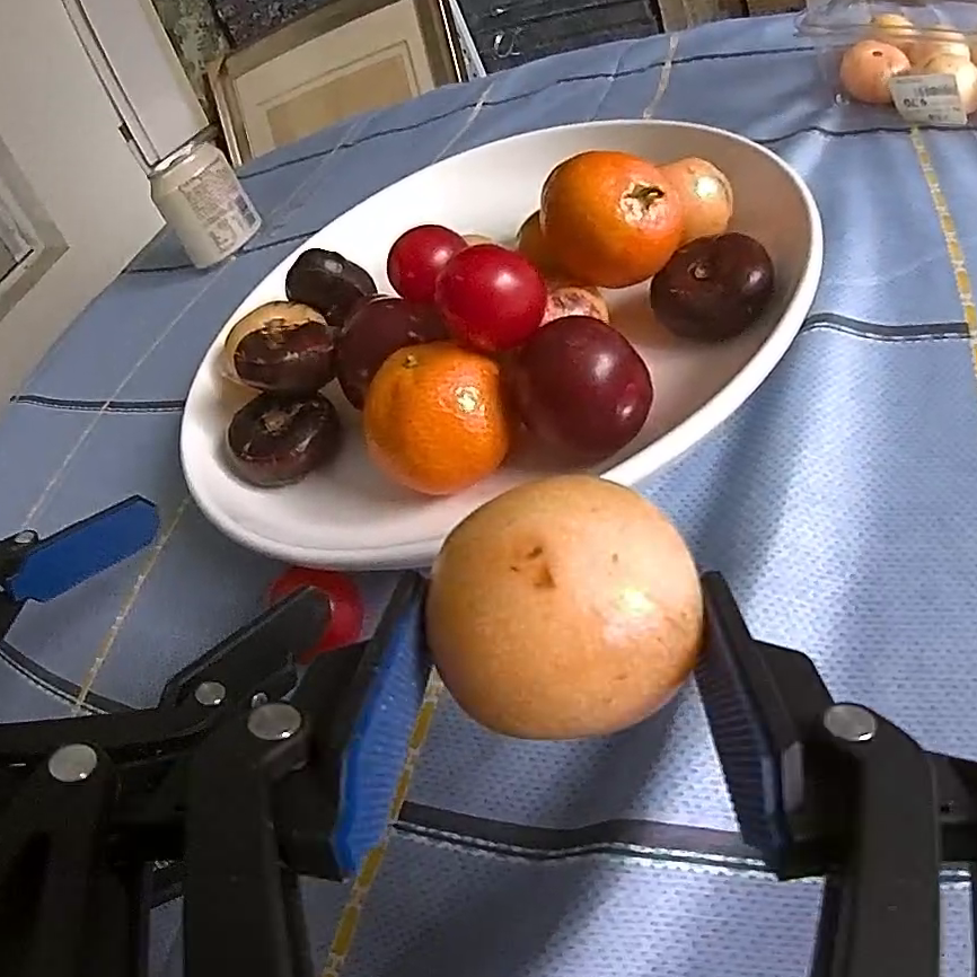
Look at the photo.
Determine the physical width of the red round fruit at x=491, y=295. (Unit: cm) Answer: Roughly 3.1 centimetres.
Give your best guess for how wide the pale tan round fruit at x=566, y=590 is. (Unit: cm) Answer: Roughly 4.3 centimetres.
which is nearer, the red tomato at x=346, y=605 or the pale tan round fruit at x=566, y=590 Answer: The pale tan round fruit.
